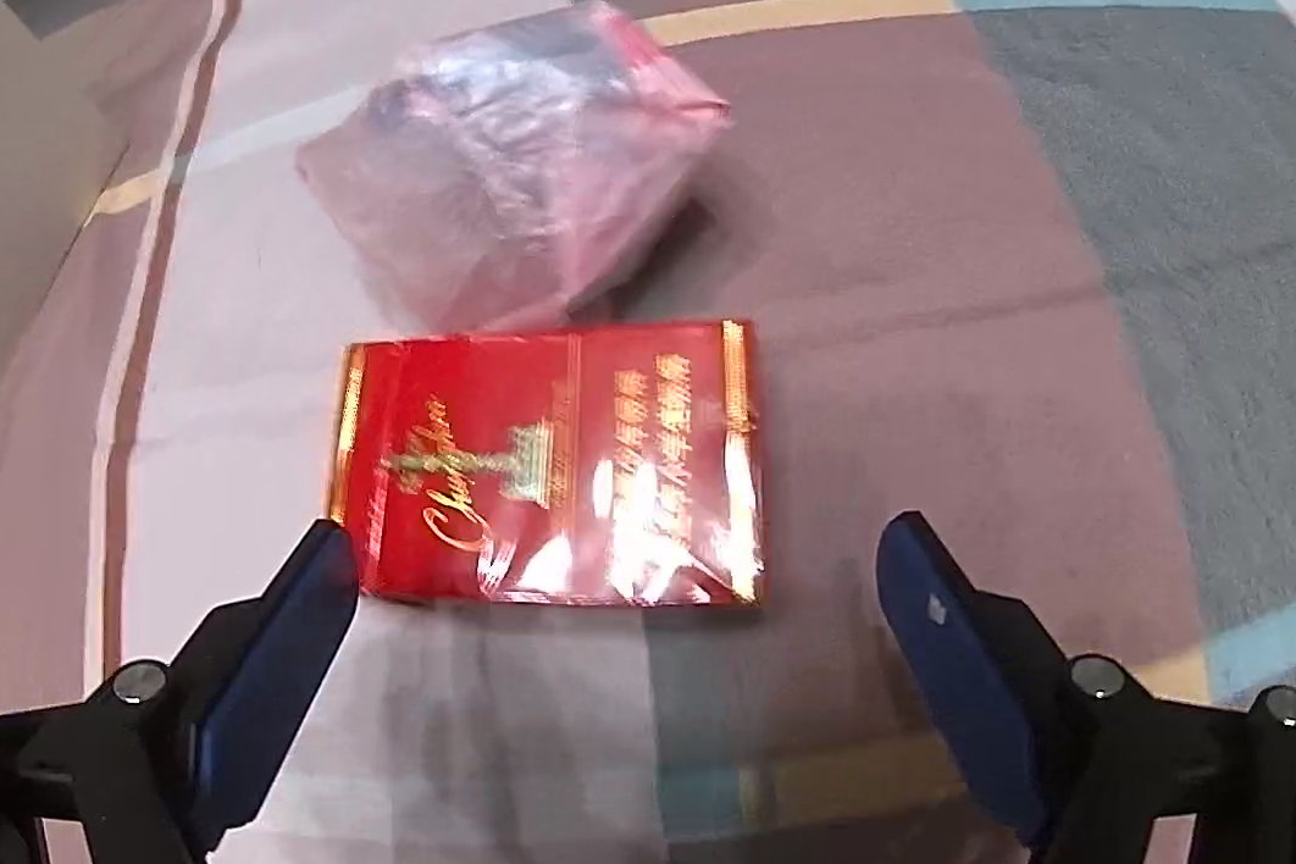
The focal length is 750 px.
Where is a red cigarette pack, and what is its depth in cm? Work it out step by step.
Pixel: (588, 466)
Opposite edges: (542, 334), (544, 602)
Span in pixels = sqrt((544 - 542)^2 + (602 - 334)^2) = 268 px
Actual span ≈ 5.3 cm
Distance from the camera = focal length * actual span / span in pixels = 750 * 5.3 / 268 = 14.8 cm
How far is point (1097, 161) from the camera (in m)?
0.17
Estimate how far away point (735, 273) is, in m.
0.18
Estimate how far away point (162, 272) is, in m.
0.21
